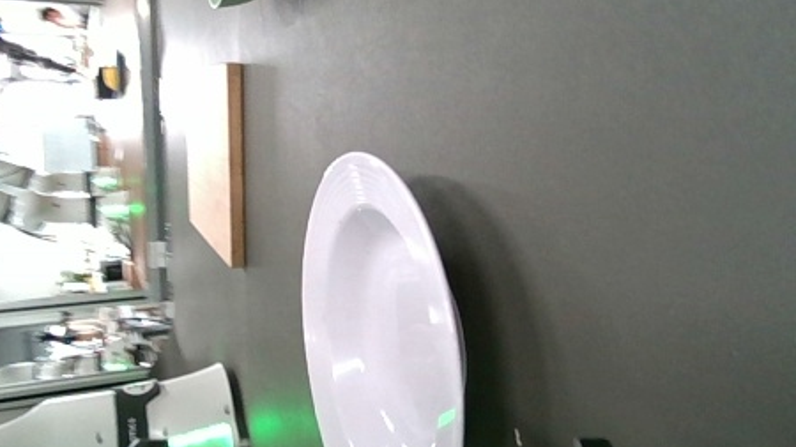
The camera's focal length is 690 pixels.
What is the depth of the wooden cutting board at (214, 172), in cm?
86.7
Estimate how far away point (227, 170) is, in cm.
79.3
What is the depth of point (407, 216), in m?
0.316
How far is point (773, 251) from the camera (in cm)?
18.8
